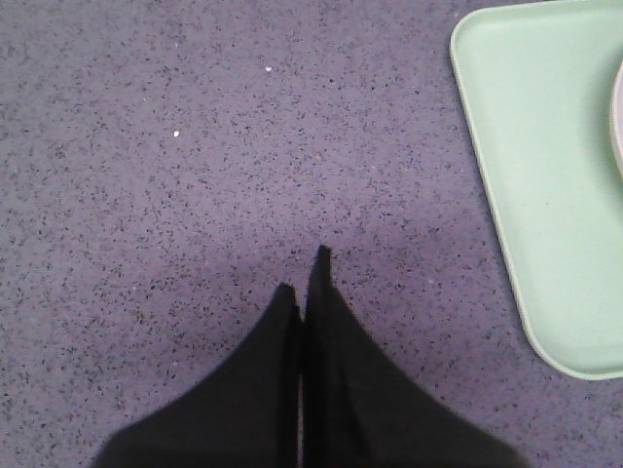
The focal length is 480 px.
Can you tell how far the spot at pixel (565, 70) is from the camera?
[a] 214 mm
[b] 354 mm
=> b
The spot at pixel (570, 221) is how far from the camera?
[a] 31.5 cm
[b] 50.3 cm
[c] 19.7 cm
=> a
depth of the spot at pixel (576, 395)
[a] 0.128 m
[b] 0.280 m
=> b
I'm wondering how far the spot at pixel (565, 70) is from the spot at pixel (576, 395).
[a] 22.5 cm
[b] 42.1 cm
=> a
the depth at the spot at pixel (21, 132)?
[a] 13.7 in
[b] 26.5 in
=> a
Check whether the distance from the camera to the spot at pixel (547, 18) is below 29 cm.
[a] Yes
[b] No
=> b
